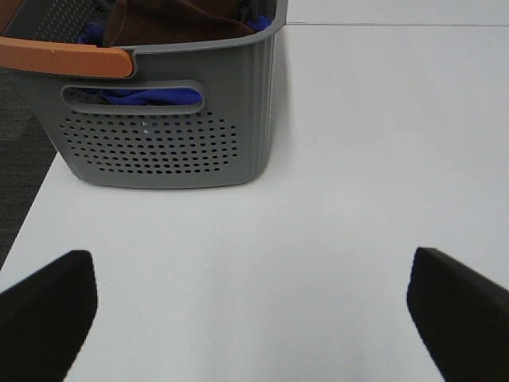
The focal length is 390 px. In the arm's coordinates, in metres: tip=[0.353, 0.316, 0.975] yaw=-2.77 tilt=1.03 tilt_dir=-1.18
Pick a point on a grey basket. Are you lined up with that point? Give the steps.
Grey basket: at (209, 143)
Spot straight below the gripper: below the picture
Error right in the picture ≈ -0.045 m
Error up in the picture ≈ 0.215 m
Picture right, in the arm's axes = (cos(yaw), sin(yaw)) = (cos(-2.77), sin(-2.77)) = (-0.932, -0.363)
Picture up, in the arm's axes = (-sin(yaw), cos(yaw)) = (0.363, -0.932)
Move = error right × picture right + error up × picture up = -0.045 × (-0.932, -0.363) + 0.215 × (0.363, -0.932) = (0.120, -0.184) m
Goal = tip + move = (0.353, 0.316) + (0.120, -0.184) = (0.473, 0.132) m
Length of the move = √(0.120² + (-0.184)²) = 0.220 m
Lined up (within 0.02 m)? 0.220 ≥ 0.02, so no
